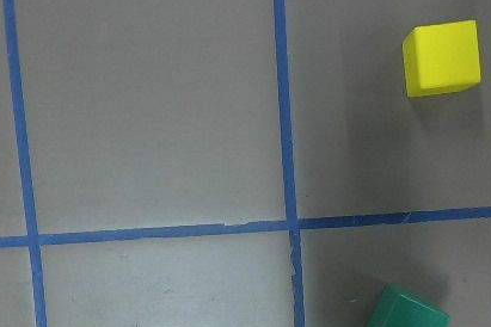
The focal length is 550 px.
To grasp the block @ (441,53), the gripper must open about 2.3 in.
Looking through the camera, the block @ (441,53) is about 17.3 in away.
